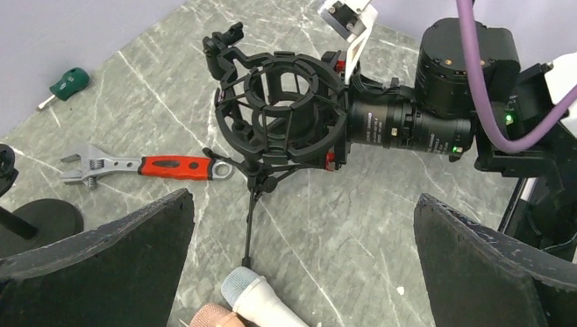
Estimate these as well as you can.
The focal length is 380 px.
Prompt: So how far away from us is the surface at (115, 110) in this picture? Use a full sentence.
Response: The surface at (115, 110) lies at roughly 64 centimeters from the camera.

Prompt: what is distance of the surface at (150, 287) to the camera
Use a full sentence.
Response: Along the camera's viewing axis, the surface at (150, 287) is 11 centimeters out.

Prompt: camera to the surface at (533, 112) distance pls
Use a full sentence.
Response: From the lens, the surface at (533, 112) is about 29 centimeters away.

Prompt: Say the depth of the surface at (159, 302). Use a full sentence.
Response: The image puts the surface at (159, 302) at a depth of 12 centimeters.

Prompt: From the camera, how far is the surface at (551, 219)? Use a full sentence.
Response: In this image, the depth of the surface at (551, 219) is roughly 43 centimeters.

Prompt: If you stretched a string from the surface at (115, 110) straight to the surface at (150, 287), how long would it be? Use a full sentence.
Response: Measured point to point, the surface at (115, 110) and the surface at (150, 287) are 59 centimeters apart.

